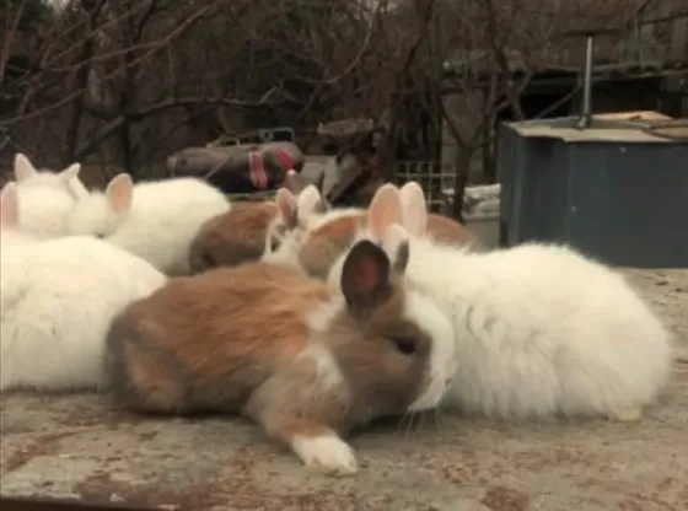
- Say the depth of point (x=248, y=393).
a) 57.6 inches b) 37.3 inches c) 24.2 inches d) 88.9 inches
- b) 37.3 inches
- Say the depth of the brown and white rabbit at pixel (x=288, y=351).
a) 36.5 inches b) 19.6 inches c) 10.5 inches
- a) 36.5 inches
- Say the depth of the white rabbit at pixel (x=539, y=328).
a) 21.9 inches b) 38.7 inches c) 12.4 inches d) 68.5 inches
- b) 38.7 inches
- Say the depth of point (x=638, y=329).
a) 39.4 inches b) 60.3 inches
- a) 39.4 inches
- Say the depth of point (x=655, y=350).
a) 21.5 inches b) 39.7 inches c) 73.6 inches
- b) 39.7 inches
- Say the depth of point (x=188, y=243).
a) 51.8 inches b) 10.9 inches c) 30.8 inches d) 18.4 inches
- a) 51.8 inches
